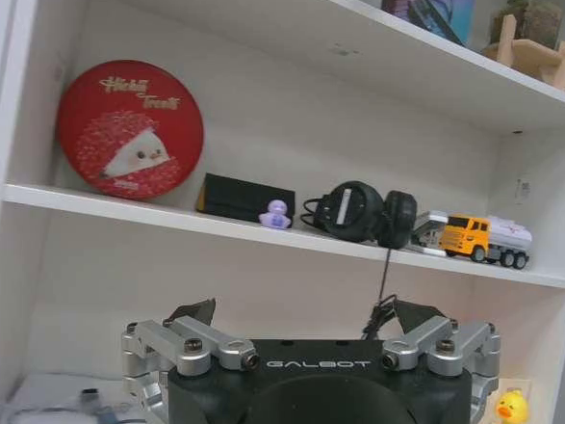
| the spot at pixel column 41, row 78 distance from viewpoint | 47.1 cm |
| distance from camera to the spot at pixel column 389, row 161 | 85.7 cm |
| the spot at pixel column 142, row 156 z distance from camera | 60.4 cm |
